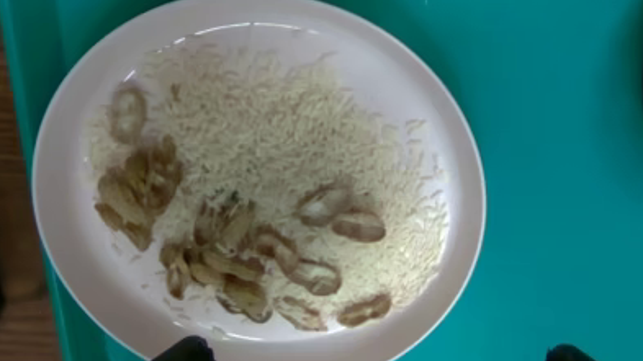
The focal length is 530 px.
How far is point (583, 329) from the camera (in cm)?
28.3
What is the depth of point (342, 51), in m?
0.211
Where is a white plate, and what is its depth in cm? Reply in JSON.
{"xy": [272, 356], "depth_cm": 26.4}
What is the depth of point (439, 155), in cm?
23.2
